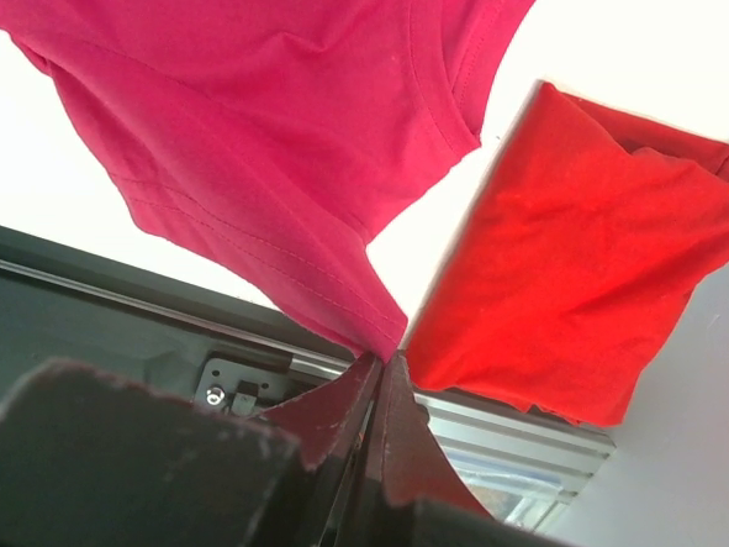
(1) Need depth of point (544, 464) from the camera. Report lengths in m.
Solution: The camera is 0.521 m from point (544, 464).
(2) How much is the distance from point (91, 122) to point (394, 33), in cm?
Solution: About 18.7 cm, straight-line.
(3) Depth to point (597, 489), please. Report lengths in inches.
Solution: Close to 20.3 in.
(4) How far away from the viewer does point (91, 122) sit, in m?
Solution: Estimated at 0.272 m.
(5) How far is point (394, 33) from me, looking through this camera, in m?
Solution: Point (394, 33) sits about 0.303 m away.
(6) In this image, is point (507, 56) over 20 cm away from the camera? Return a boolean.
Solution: true
